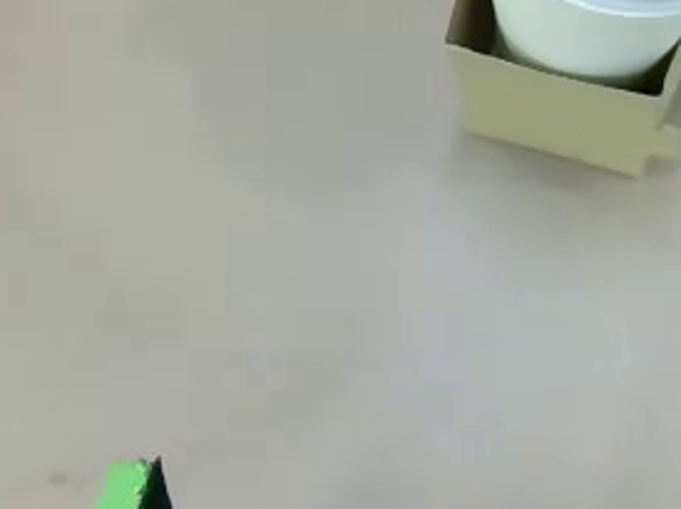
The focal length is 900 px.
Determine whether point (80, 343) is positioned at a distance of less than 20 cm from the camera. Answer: No
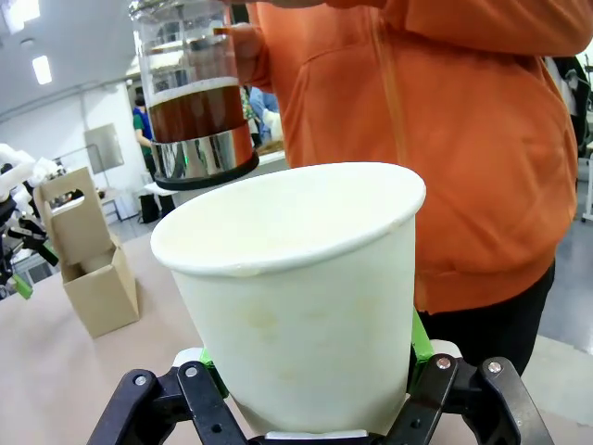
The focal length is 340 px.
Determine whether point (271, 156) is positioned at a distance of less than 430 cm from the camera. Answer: Yes
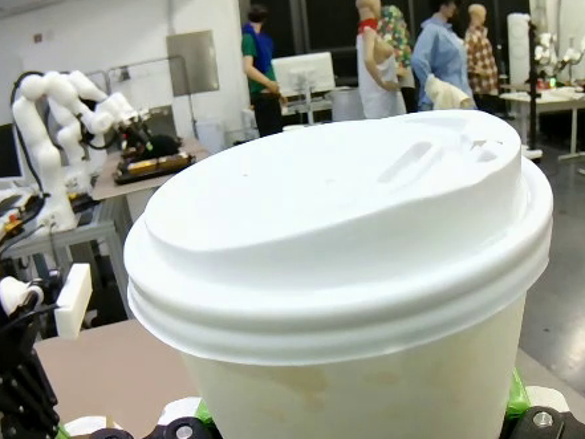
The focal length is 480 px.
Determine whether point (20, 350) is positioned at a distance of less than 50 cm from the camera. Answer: Yes
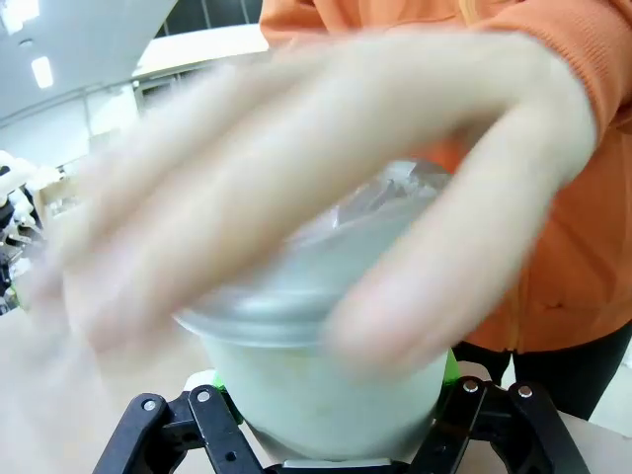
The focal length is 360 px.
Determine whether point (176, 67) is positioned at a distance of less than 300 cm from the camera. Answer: No
